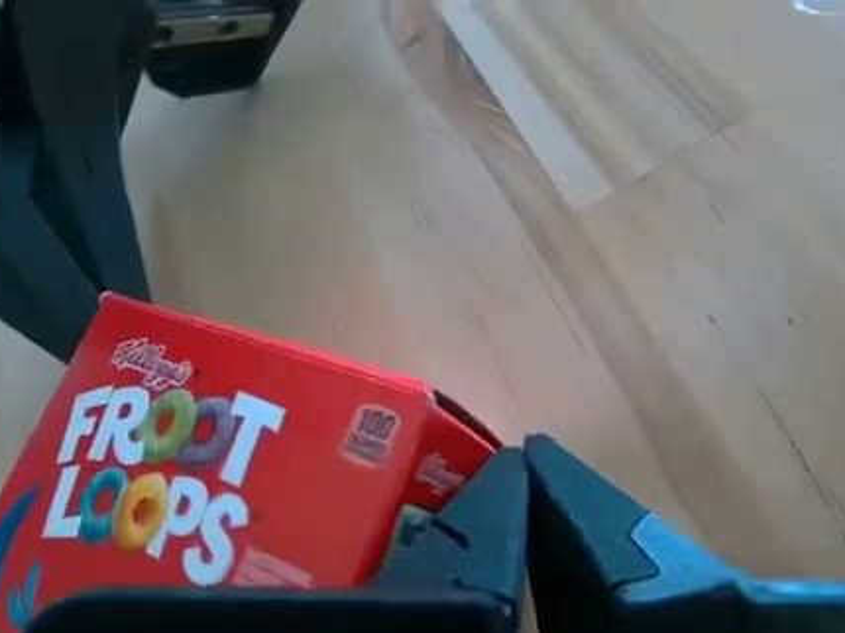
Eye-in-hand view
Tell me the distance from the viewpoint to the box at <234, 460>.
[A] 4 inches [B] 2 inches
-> A
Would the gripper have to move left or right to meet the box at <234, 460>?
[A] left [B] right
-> A
